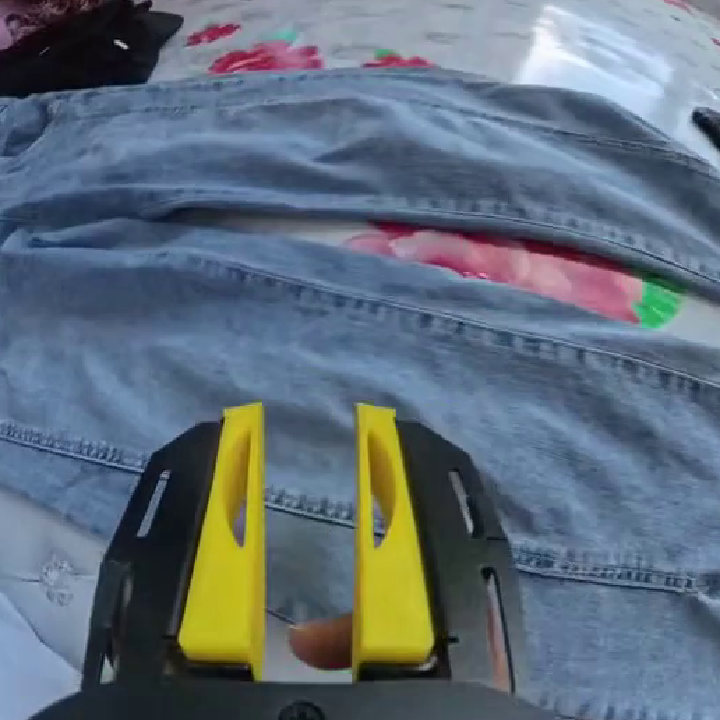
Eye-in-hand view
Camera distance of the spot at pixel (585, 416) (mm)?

Roughly 216mm.

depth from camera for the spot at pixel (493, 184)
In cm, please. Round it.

Roughly 29cm.

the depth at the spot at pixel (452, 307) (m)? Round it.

Roughly 0.25m.

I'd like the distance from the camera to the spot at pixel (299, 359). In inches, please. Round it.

Roughly 9in.

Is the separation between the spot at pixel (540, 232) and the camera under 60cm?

Yes.

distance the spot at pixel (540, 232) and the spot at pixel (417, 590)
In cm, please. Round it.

Roughly 28cm.

